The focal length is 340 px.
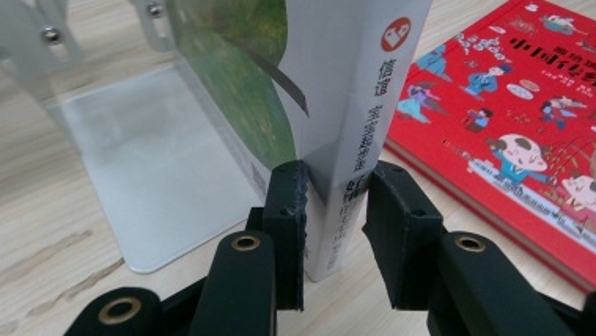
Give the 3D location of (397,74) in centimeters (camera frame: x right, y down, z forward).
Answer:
(2.0, -1.9, 7.0)

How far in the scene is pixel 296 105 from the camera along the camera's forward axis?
0.298ft

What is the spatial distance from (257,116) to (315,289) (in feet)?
0.26

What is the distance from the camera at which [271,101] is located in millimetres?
107

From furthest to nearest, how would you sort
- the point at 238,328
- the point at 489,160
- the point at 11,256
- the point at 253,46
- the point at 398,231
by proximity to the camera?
the point at 489,160 → the point at 11,256 → the point at 253,46 → the point at 398,231 → the point at 238,328

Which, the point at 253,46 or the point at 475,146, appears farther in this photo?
the point at 475,146

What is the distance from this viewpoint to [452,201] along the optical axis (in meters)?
0.18

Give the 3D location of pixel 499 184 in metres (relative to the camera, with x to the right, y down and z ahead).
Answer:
(0.104, 0.009, 0.174)

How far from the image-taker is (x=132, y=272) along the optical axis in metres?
0.15

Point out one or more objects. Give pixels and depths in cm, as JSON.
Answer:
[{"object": "red picture book", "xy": [540, 112], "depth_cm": 20.8}, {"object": "white-spined book", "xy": [359, 79], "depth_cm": 6.7}]

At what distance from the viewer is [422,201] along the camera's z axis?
0.259 ft

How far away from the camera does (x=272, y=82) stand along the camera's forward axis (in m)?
0.10

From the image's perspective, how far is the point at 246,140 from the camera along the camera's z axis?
0.17 meters

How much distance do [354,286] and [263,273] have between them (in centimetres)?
10.1

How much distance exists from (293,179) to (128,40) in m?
0.23

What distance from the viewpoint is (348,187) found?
0.304 ft

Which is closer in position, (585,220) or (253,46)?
(253,46)

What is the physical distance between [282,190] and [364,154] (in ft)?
0.07
